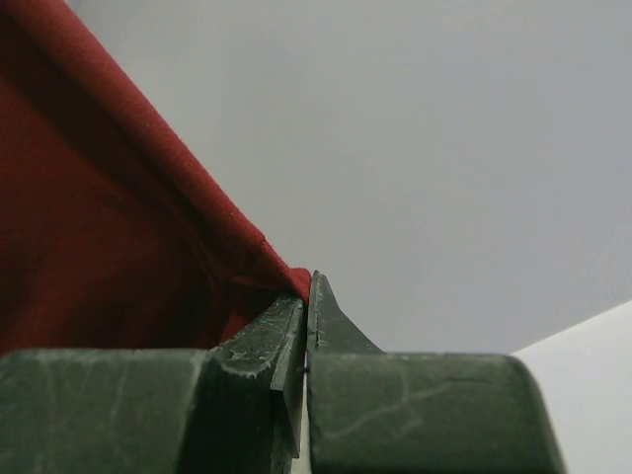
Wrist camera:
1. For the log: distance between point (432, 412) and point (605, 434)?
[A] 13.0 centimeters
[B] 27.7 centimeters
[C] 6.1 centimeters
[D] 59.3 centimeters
[D] 59.3 centimeters
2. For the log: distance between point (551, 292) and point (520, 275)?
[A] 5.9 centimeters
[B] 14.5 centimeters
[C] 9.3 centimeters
[A] 5.9 centimeters
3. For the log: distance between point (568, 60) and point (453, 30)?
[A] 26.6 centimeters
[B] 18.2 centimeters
[B] 18.2 centimeters
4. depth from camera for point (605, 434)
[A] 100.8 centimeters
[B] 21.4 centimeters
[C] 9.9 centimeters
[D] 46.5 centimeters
[D] 46.5 centimeters
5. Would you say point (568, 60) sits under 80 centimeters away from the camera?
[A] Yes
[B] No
[A] Yes
